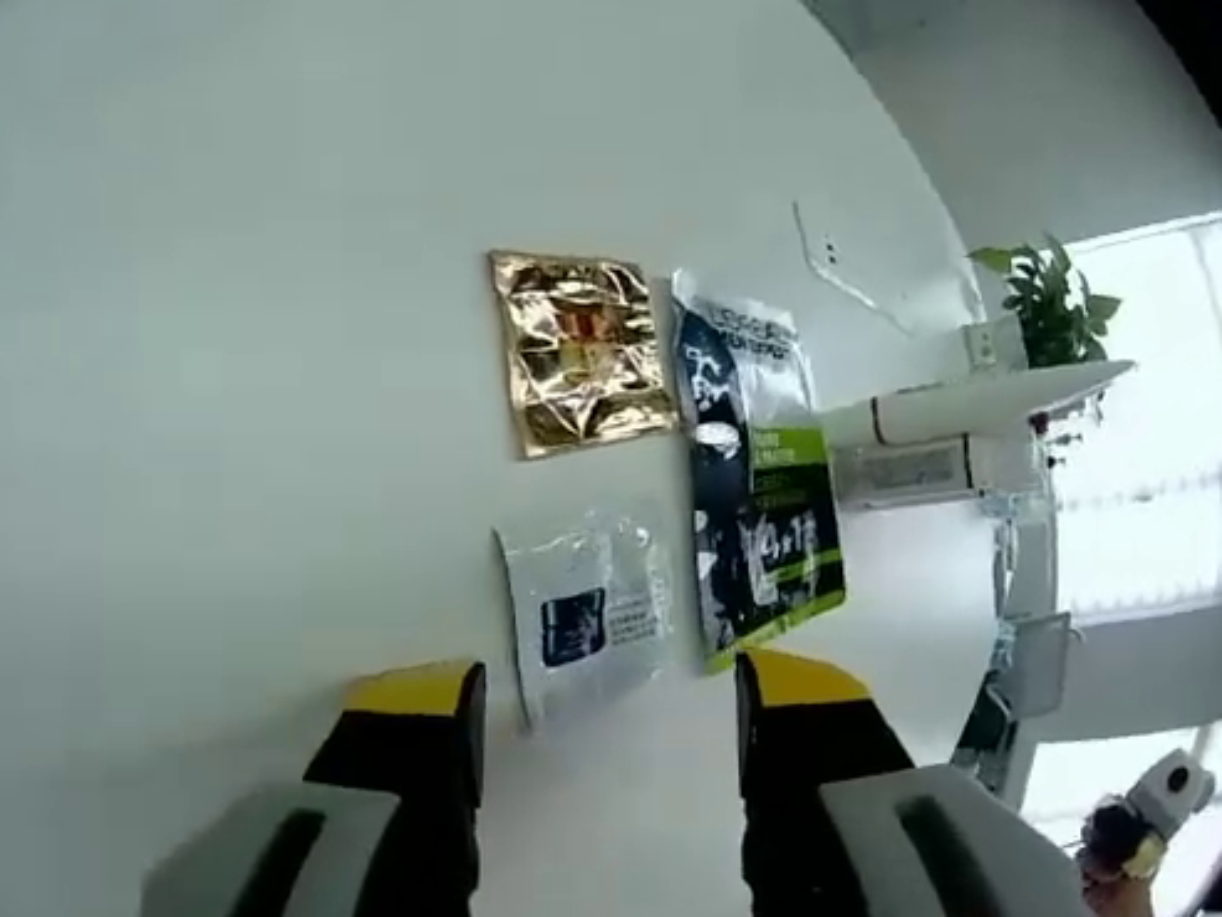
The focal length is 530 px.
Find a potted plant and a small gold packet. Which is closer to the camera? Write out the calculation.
Potted plant: pixel (1034, 303), depth ≈ 75.1 cm
Small gold packet: pixel (588, 385), depth ≈ 16.5 cm
Comparison: 16.5 < 75.1
Closer to the camera: small gold packet
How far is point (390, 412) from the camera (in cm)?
12.5
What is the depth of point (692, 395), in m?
0.194
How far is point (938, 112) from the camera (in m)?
1.839
